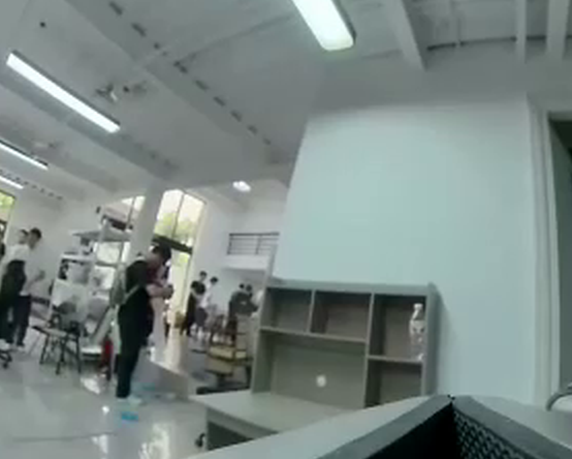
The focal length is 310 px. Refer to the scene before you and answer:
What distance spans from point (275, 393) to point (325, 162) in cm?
132.4

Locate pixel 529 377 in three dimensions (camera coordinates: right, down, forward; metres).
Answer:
(0.889, 0.610, 0.887)

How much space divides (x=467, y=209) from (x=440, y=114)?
2.047 ft

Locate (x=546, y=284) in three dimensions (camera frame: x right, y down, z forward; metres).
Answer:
(1.007, 0.228, 0.935)

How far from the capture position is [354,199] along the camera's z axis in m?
1.699

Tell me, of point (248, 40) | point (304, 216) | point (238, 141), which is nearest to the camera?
point (304, 216)

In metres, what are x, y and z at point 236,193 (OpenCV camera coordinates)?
(-0.724, -0.518, 4.917)

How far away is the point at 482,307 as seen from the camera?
1100 millimetres

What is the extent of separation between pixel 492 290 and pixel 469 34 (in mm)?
1590

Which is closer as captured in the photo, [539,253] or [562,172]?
[539,253]

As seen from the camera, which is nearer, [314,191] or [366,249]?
[366,249]

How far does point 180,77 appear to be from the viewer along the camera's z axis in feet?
9.350

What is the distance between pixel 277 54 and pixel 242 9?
0.436m

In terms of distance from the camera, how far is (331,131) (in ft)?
6.545

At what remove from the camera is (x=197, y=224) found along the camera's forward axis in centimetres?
531.5

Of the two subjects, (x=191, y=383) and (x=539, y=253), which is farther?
(x=191, y=383)

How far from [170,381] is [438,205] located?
12.439 feet

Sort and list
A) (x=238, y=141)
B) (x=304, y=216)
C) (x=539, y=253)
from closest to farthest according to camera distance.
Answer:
(x=539, y=253) → (x=304, y=216) → (x=238, y=141)

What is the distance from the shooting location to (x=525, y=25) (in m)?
1.163

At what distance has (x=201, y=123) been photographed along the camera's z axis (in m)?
3.573

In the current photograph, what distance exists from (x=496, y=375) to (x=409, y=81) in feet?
5.733

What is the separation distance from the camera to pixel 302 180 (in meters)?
1.988

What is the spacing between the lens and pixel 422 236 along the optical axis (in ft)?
4.516
